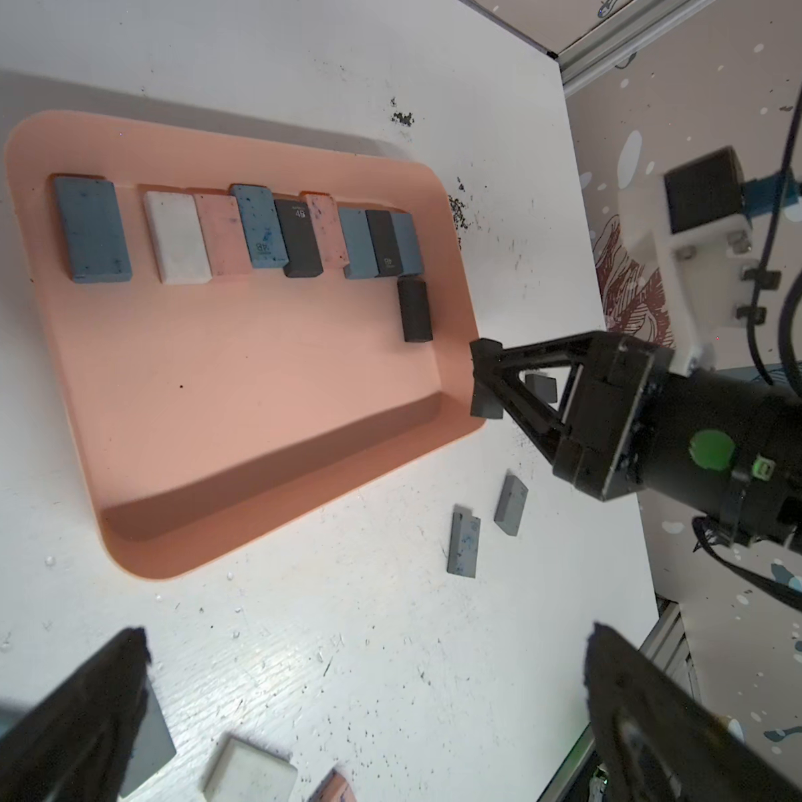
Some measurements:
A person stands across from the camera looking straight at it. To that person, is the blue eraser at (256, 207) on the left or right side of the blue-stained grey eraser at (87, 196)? left
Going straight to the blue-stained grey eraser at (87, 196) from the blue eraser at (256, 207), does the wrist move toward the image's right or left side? left
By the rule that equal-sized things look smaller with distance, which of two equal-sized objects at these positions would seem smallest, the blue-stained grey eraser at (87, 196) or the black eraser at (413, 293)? the black eraser
